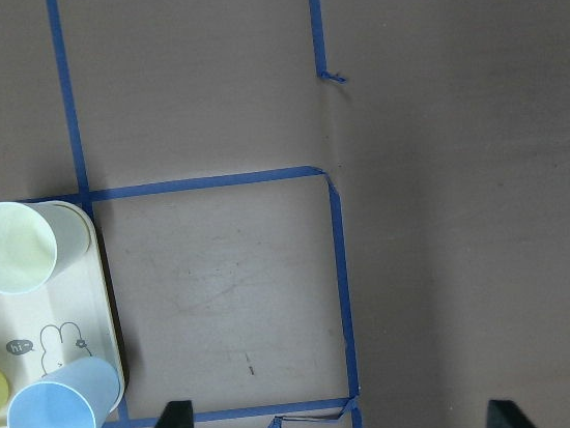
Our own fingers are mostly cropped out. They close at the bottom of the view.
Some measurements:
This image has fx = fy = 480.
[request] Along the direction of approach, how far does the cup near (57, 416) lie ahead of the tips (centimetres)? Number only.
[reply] 28.6
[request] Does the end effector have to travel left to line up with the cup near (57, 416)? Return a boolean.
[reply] true
